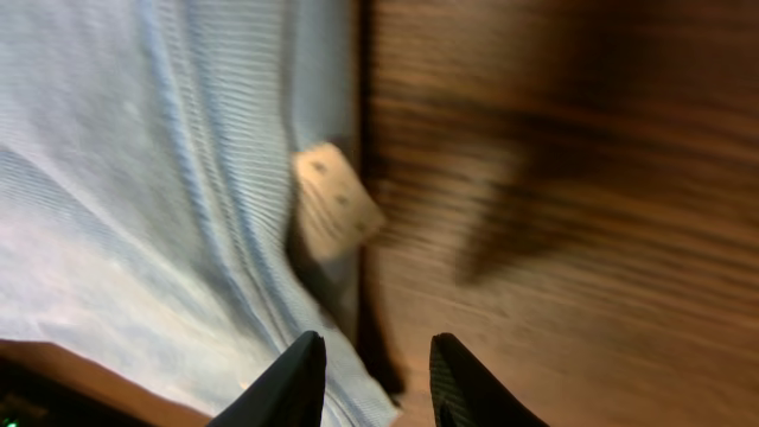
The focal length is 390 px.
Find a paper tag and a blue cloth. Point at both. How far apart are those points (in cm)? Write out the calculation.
Paper tag: at (338, 215), depth: about 10.1 cm
Blue cloth: at (151, 119), depth: about 10.4 cm
Offset across the image: about 5.8 cm
Depth offset = 10.4 - 10.1 = 0.3 cm
Total distance = sqrt(offset across the image^2 + depth offset^2) = sqrt(5.8^2 + 0.3^2) = 5.8 cm
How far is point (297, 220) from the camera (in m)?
0.104
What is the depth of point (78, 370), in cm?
29.2
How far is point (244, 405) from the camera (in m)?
0.059
